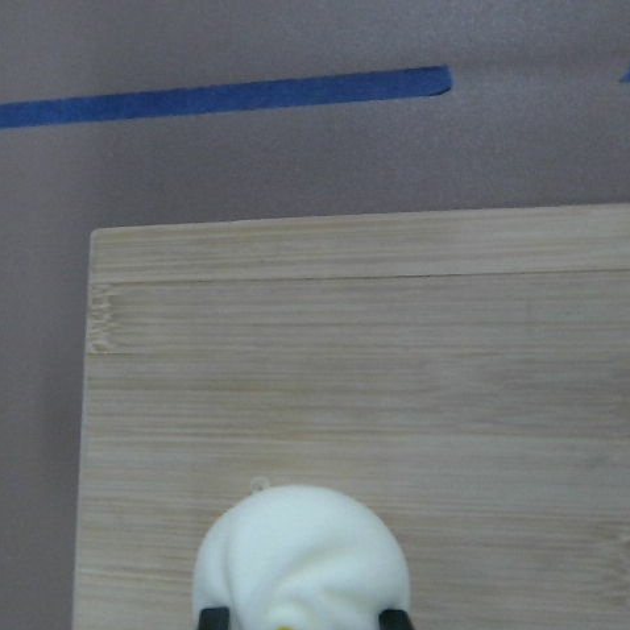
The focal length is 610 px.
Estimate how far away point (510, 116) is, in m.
0.20
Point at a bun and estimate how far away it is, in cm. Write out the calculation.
Pixel: (301, 554)
Edges: (197, 558), (405, 558)
Apparent size = 405 − 197 = 208 px
Physical size ≈ 5.3 cm
Distance = focal length × physical size / apparent size = 610 × 5.3 / 208 = 15.5 cm
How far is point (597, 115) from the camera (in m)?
0.19
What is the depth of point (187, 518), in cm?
18.3
